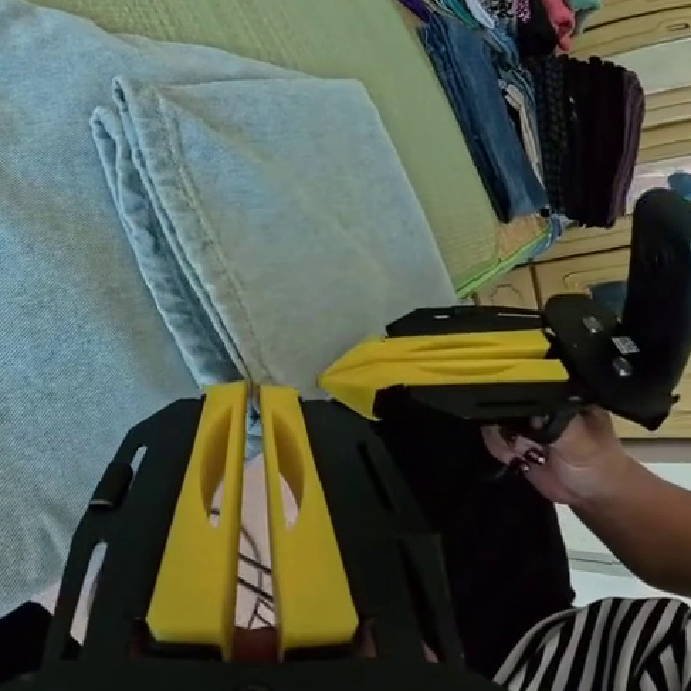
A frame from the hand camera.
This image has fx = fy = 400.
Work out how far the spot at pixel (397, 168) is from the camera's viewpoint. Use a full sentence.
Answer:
The camera sees the spot at pixel (397, 168) at a depth of 441 mm.
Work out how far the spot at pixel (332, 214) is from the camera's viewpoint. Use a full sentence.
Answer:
The camera sees the spot at pixel (332, 214) at a depth of 358 mm.
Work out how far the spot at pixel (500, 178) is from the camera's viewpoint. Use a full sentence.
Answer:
The camera sees the spot at pixel (500, 178) at a depth of 794 mm.
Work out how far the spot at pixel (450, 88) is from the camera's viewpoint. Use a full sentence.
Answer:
The camera sees the spot at pixel (450, 88) at a depth of 766 mm.
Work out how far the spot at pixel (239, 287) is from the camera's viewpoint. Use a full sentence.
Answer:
The camera sees the spot at pixel (239, 287) at a depth of 271 mm.
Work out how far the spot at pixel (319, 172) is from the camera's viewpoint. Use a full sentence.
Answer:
The camera sees the spot at pixel (319, 172) at a depth of 354 mm.
